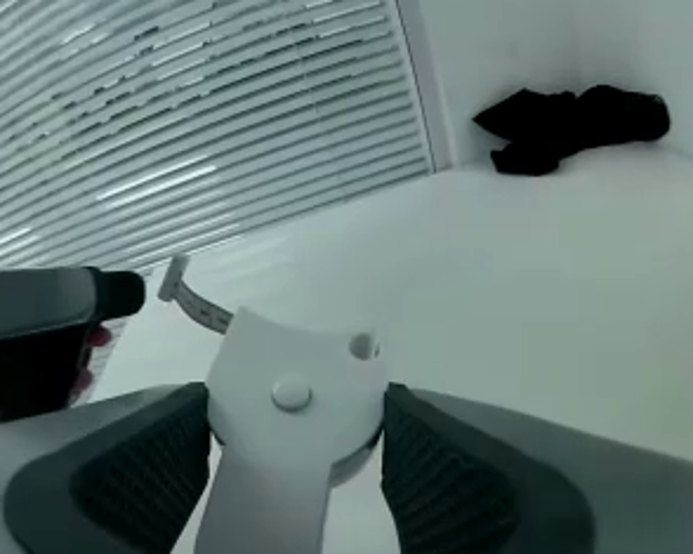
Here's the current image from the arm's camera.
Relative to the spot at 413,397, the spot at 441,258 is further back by 29.2 centimeters.
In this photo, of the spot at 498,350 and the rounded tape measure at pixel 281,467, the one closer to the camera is the rounded tape measure at pixel 281,467.
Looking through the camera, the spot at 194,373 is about 34.3 centimeters away.
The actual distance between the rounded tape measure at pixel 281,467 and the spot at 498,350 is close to 23.7 centimeters.
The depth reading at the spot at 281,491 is 8.4 centimeters.
